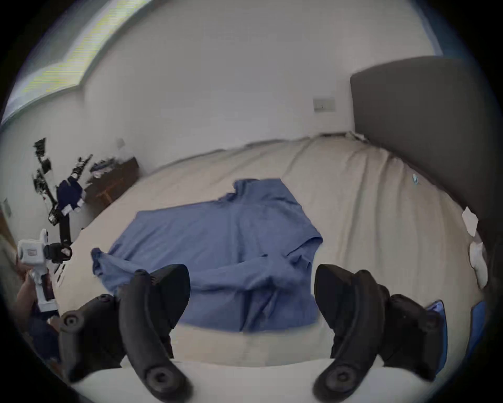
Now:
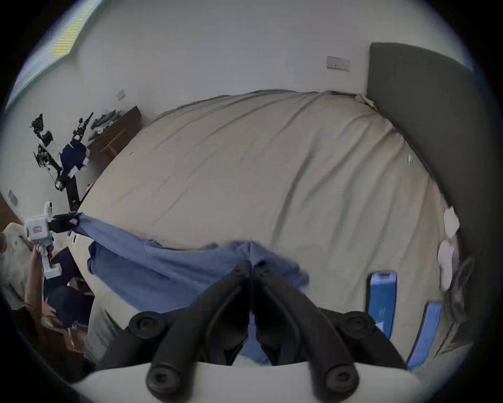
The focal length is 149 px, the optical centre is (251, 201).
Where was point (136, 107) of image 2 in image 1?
[134, 158]
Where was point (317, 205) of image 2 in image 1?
[342, 255]
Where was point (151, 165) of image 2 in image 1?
[140, 217]
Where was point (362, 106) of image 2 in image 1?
[354, 142]
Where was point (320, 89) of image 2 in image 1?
[311, 134]
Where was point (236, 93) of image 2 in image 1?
[231, 147]
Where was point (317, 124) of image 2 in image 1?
[318, 166]
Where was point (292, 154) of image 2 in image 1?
[298, 200]
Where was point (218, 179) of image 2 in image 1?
[213, 237]
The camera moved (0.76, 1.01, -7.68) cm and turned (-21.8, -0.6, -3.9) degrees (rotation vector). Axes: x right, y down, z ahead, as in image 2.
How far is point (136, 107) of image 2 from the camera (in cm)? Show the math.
Match in image 1: (134, 158)
Lens distortion: too large to triangulate
Estimated depth ≈ 114.1 cm
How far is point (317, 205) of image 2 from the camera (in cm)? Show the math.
Match in image 1: (342, 255)
Lens distortion: too large to triangulate
Estimated depth ≈ 31.6 cm
